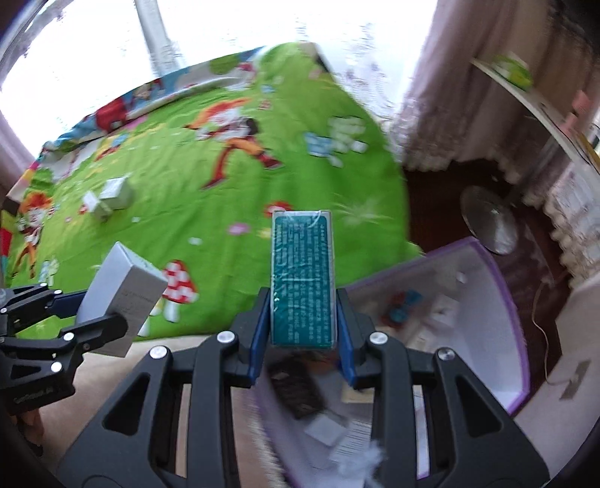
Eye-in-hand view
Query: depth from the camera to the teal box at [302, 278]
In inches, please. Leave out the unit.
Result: 4.2
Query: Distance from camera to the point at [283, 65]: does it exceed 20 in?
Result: no
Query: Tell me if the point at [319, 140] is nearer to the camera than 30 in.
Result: yes
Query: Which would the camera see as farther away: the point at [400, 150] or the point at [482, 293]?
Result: point at [400, 150]
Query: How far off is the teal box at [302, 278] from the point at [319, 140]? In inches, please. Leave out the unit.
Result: 9.7
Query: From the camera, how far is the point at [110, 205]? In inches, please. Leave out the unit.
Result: 10.7
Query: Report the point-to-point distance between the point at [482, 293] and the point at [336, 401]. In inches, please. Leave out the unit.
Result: 9.5
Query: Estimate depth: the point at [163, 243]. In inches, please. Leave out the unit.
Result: 10.0
